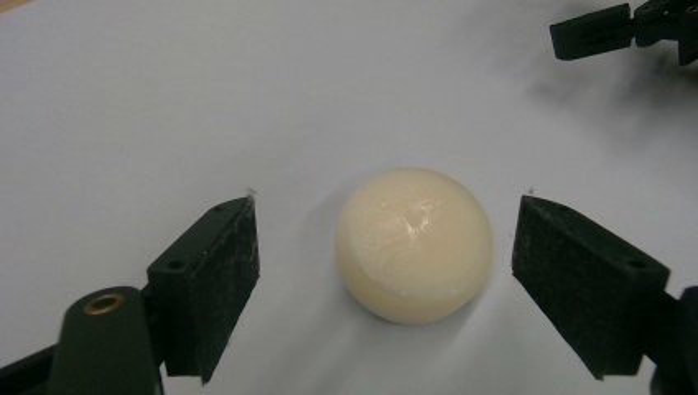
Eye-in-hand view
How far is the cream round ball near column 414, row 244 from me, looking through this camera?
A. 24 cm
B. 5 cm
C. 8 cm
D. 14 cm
D.
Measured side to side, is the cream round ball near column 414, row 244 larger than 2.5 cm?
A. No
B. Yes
B.
